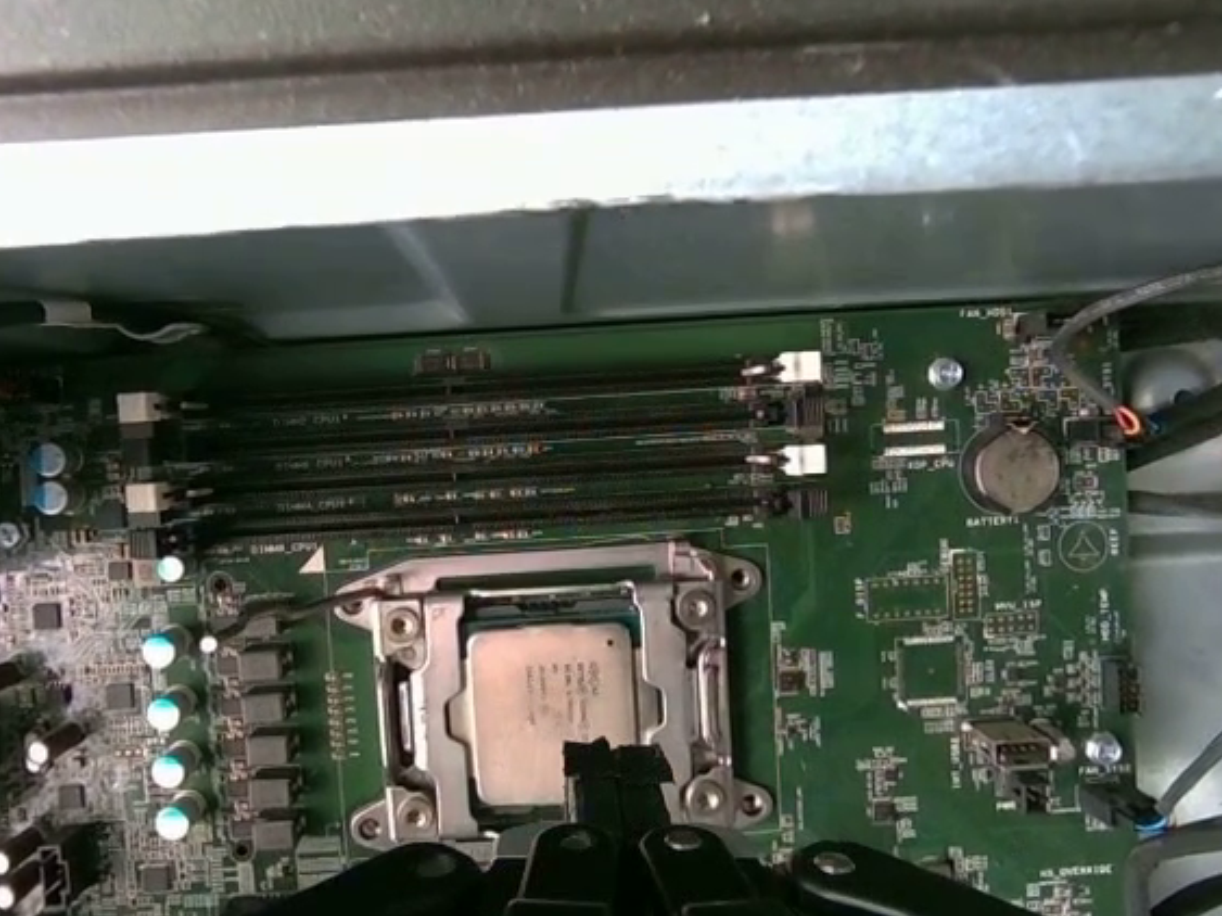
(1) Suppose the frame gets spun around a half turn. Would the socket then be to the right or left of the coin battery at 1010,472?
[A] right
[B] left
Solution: A
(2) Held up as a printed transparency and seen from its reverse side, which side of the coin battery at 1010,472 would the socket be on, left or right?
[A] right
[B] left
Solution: A
